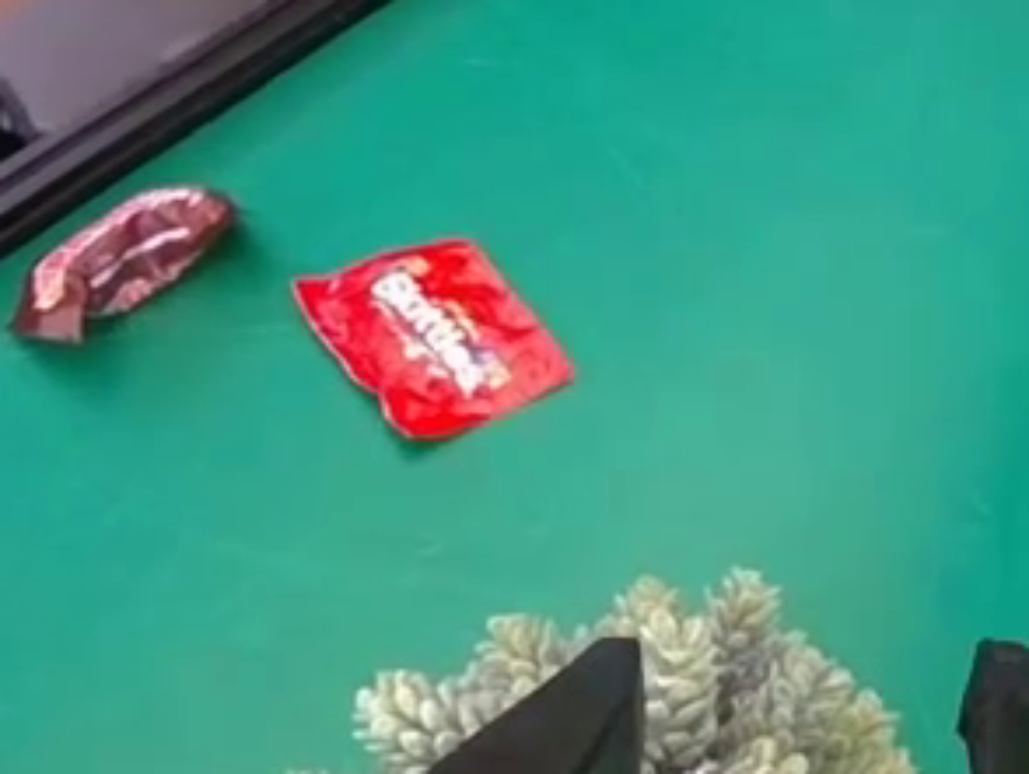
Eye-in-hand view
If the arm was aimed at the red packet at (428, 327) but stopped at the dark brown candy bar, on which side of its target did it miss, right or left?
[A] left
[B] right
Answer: [A]
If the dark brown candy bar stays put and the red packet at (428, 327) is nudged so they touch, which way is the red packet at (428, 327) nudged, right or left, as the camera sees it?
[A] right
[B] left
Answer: [B]
